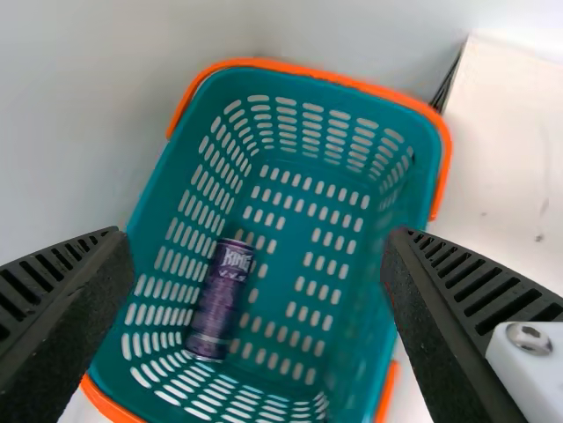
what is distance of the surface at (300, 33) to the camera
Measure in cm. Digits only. 52.3
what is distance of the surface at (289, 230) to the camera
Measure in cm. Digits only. 51.2
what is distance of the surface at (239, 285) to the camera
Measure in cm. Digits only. 45.0
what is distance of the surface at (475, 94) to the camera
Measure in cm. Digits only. 40.1
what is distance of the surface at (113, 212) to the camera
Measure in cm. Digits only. 46.5
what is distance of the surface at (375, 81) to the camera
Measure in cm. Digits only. 55.3
